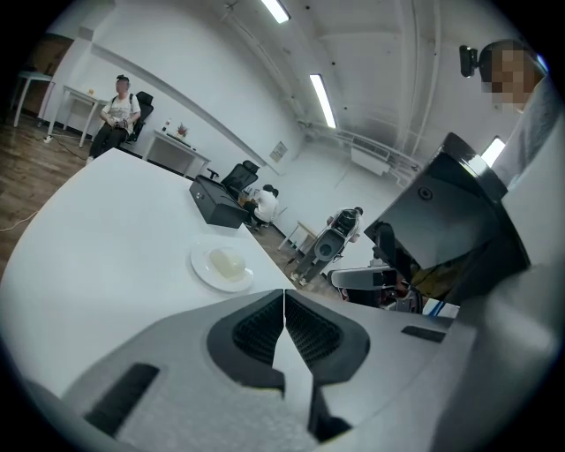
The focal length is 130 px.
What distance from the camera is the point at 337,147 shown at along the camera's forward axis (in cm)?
307.6

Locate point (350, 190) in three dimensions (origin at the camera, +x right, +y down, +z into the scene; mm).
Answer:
(1537, -801, 2786)

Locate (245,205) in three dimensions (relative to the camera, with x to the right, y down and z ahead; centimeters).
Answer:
(-69.2, -37.9, 242.7)

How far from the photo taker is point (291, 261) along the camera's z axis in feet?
7.61

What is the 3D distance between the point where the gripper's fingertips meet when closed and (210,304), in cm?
15.5

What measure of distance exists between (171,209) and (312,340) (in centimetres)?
38.9

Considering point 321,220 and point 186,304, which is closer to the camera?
point 186,304

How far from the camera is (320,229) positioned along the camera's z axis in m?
2.94

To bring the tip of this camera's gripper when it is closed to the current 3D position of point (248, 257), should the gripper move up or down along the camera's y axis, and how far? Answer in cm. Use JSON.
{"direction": "down", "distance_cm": 3.6}

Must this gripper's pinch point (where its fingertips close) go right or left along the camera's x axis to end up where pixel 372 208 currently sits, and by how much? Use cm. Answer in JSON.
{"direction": "right", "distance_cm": 188.8}

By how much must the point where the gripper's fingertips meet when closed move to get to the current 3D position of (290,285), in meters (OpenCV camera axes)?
(0.013, 0.126, 0.269)

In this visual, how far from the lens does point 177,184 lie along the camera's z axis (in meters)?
0.40

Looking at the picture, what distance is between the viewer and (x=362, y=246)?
2.45 metres

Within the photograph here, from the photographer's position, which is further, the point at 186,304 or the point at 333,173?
the point at 333,173

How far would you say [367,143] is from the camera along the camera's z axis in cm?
206.4

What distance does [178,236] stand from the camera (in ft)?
0.79

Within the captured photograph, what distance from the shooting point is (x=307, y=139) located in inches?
138.61

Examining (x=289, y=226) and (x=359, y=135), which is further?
(x=289, y=226)

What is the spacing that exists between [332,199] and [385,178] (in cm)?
130.7

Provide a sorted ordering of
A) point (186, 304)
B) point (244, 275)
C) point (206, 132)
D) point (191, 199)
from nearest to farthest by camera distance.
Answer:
point (186, 304) < point (244, 275) < point (191, 199) < point (206, 132)

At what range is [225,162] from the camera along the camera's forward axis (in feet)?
8.27

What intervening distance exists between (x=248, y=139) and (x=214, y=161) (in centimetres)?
85.5

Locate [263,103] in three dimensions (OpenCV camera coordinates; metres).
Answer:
(-0.399, -2.505, 2.166)

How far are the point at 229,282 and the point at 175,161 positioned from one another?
2693 mm

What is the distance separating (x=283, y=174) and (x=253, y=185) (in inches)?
37.82

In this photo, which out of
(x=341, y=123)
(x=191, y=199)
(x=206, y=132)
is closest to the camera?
(x=191, y=199)

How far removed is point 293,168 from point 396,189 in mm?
2629
